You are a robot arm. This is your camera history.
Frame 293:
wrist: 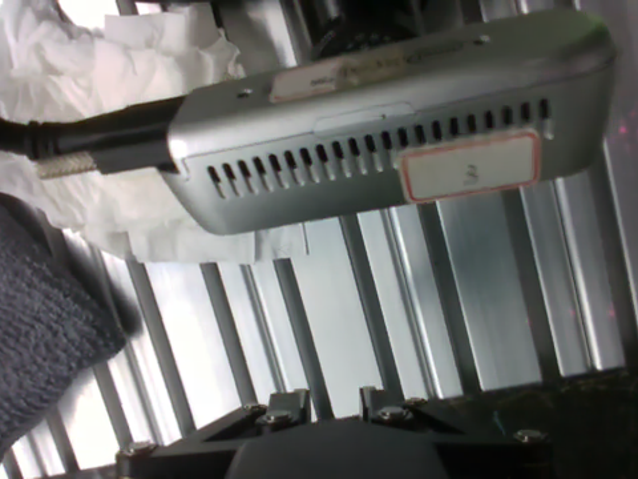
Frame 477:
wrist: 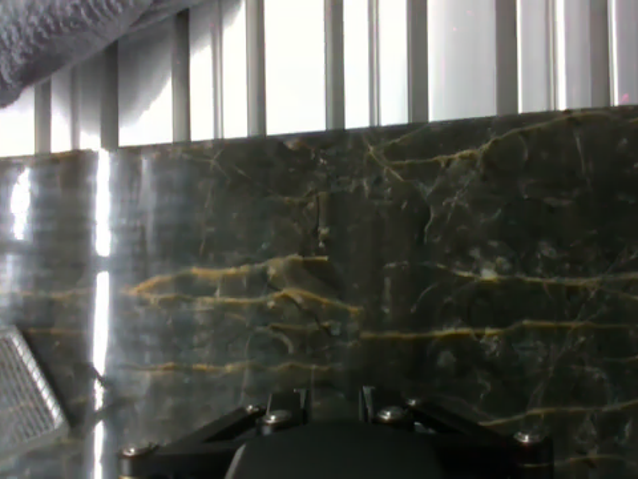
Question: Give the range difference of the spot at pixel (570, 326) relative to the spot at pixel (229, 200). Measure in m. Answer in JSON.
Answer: {"value_m": -0.040}

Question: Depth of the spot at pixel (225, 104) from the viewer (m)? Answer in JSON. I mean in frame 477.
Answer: {"value_m": 0.301}

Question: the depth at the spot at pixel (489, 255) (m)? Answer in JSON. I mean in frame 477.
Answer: {"value_m": 0.267}

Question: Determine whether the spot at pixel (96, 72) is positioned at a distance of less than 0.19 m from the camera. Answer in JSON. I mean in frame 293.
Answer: {"value": false}

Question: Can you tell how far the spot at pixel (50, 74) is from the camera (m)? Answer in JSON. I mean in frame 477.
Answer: {"value_m": 0.288}

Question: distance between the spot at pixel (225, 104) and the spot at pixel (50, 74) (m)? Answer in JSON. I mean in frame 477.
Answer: {"value_m": 0.081}

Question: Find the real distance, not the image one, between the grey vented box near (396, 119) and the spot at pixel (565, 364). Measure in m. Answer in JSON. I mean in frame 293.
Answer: {"value_m": 0.239}

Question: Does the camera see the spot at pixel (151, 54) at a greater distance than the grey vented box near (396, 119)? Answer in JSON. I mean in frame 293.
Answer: {"value": true}

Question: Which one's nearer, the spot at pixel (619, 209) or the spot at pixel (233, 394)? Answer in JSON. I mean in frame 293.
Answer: {"value": "spot at pixel (619, 209)"}

